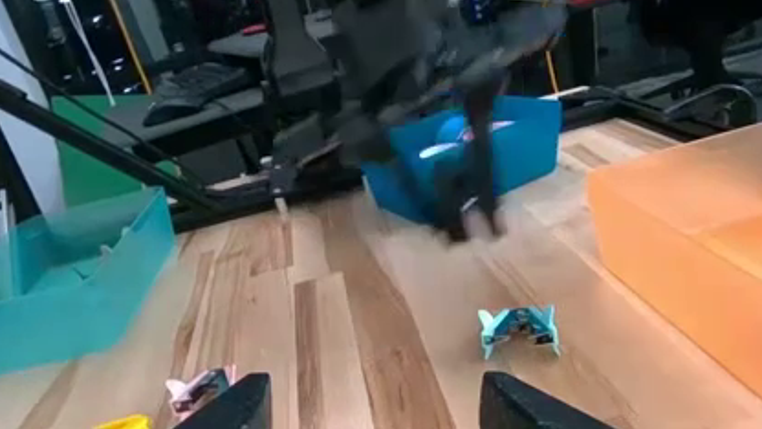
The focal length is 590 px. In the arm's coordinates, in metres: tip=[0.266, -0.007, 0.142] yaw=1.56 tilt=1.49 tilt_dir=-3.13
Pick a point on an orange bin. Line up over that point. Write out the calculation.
Orange bin: pixel (746, 219)
Where the gripper would land: below the picture
Offset right in the picture ≈ 0.270 m
Offset up in the picture ≈ 0.327 m
Picture right, in the arm's axes = (cos(yaw), sin(yaw)) = (cos(1.56), sin(1.56)) = (0.011, 1.000)
Picture up, in the arm's axes = (-sin(yaw), cos(yaw)) = (-1.000, 0.011)
Move = offset right × picture right + offset up × picture up = 0.270 × (0.011, 1.000) + 0.327 × (-1.000, 0.011) = (-0.324, 0.274) m
New position = tip + move = (0.266, -0.007) + (-0.324, 0.274) = (-0.058, 0.267) m
Distance to move = √((-0.324)² + 0.274²) = 0.424 m
Lined up before the move (within 0.02 m)? 0.424 ≥ 0.02, so no
